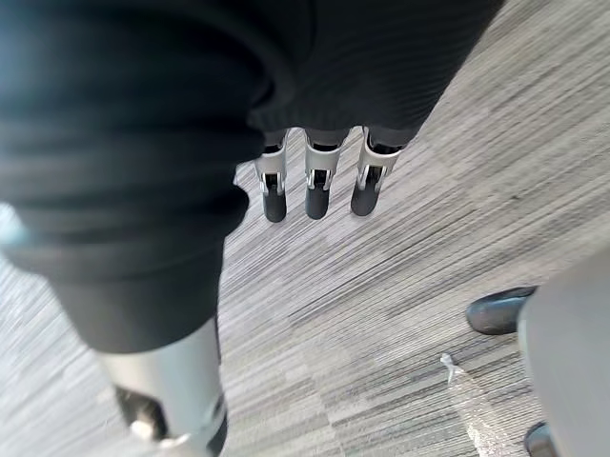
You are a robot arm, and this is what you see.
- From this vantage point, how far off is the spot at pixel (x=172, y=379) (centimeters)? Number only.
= 5.8
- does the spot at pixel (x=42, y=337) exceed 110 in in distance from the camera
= No
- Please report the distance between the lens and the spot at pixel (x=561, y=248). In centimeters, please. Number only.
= 45.6
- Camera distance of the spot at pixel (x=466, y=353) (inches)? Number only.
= 20.6
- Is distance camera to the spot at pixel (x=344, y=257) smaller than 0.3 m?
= No
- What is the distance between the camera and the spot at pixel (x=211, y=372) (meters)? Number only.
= 0.067
